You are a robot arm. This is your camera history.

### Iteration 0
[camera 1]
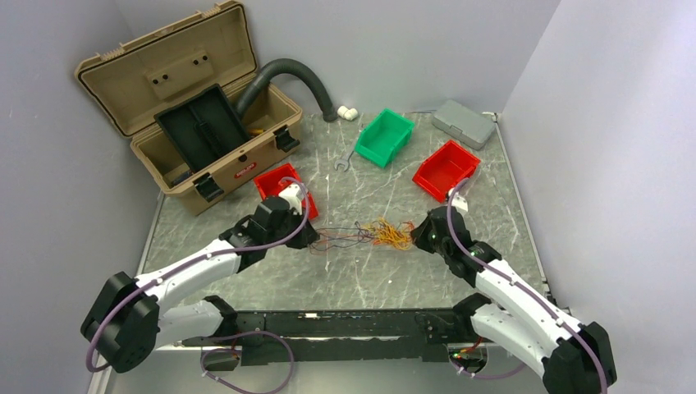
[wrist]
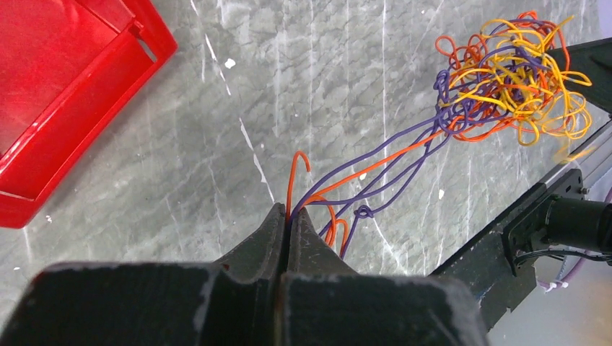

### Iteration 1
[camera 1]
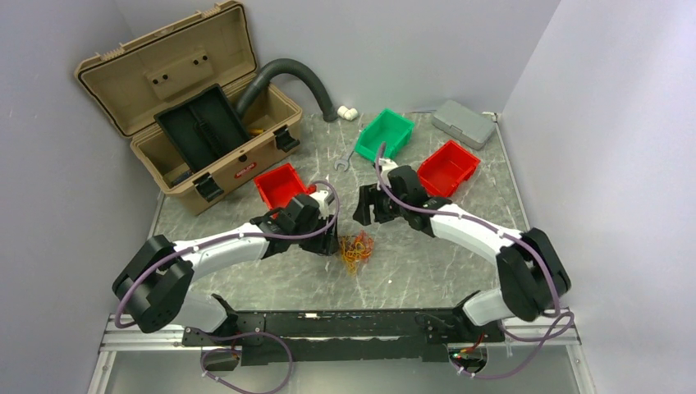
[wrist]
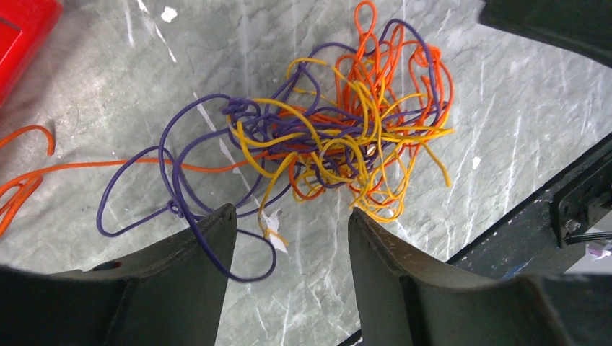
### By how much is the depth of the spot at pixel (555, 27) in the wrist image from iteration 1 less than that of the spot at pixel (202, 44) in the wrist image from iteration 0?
12.4 cm.

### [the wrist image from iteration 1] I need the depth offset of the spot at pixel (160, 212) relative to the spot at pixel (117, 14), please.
Around 2.8 cm.

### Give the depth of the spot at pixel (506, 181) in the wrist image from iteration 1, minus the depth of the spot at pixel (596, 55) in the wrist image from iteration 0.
5.2 cm.

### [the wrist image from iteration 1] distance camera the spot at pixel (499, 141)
Around 26.3 cm.

